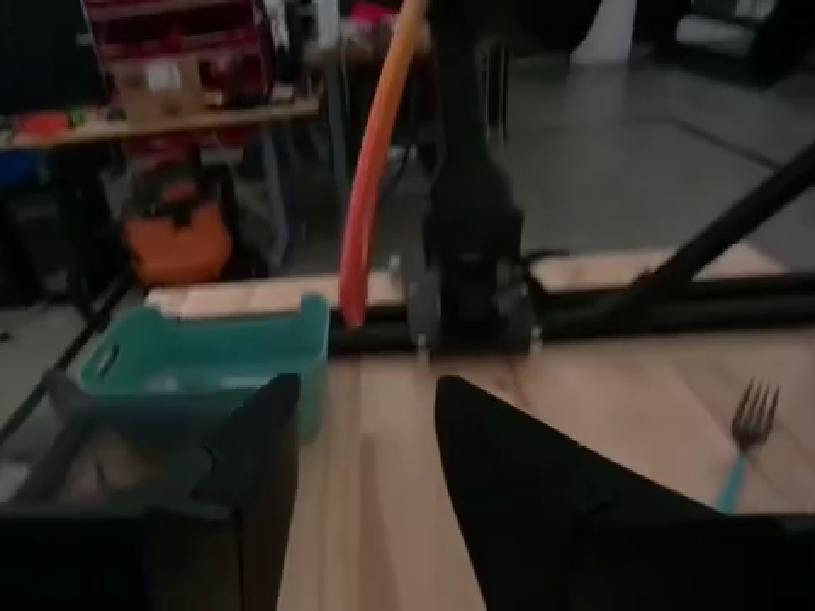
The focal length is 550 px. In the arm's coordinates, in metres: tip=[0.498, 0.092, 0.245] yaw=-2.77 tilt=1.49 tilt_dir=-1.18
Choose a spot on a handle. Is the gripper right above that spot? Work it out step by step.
Handle: pixel (734, 484)
Spot straight below the gripper: below the image
Gap right in the image ≈ 0.236 m
Gap up in the image ≈ 0.195 m
Image right, in the arm's axes = (cos(yaw), sin(yaw)) = (cos(-2.77), sin(-2.77)) = (-0.932, -0.363)
Image up, in the arm's axes = (-sin(yaw), cos(yaw)) = (0.363, -0.932)
Move = gap right × image right + gap up × image up = 0.236 × (-0.932, -0.363) + 0.195 × (0.363, -0.932) = (-0.149, -0.267) m
Goal = tip + move = (0.498, 0.092) + (-0.149, -0.267) = (0.349, -0.175) m
Distance to move = √((-0.149)² + (-0.267)²) = 0.306 m
Lined up (within 0.02 m)? 0.306 ≥ 0.02, so no
